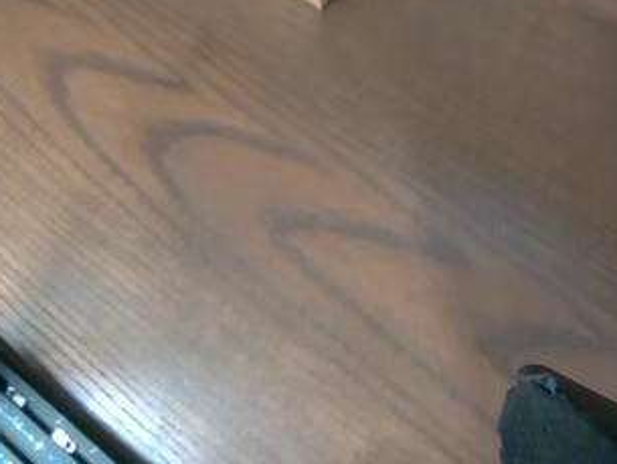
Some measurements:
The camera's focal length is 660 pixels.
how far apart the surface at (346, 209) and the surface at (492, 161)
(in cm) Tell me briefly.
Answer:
The 3D distance between the surface at (346, 209) and the surface at (492, 161) comes to 9.1 centimeters.
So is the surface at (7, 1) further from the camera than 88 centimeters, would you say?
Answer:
No.
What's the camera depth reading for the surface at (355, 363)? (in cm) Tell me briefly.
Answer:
The z-distance from the camera to the surface at (355, 363) is 38.8 centimeters.
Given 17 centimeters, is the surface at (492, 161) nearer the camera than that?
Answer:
No.
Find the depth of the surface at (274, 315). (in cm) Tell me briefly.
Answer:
The camera is separated from the surface at (274, 315) by 39.3 centimeters.
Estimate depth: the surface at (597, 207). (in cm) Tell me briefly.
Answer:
The surface at (597, 207) has a depth from the camera of 41.3 centimeters.
